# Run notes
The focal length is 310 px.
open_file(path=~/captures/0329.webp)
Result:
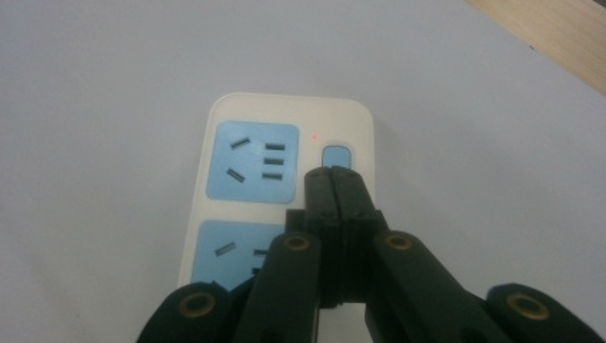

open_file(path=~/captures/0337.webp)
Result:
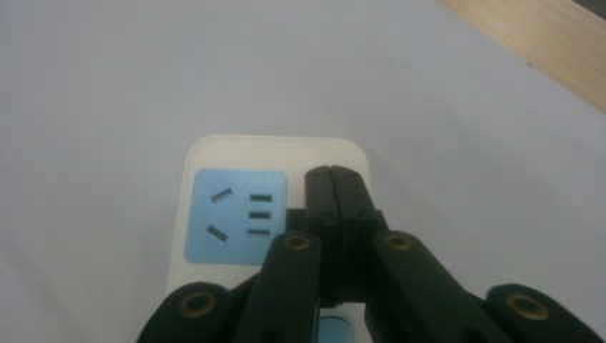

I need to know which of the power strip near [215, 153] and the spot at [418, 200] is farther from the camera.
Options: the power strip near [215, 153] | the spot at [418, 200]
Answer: the spot at [418, 200]
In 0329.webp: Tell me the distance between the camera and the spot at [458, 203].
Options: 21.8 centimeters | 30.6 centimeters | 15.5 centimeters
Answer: 15.5 centimeters
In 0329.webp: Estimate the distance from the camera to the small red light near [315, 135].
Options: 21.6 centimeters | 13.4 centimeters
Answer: 13.4 centimeters
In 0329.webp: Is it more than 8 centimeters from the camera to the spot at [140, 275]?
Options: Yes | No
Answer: Yes
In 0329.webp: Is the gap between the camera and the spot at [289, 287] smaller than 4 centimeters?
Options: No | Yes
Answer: No
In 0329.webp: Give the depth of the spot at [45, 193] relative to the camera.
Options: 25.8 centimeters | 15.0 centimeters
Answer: 15.0 centimeters
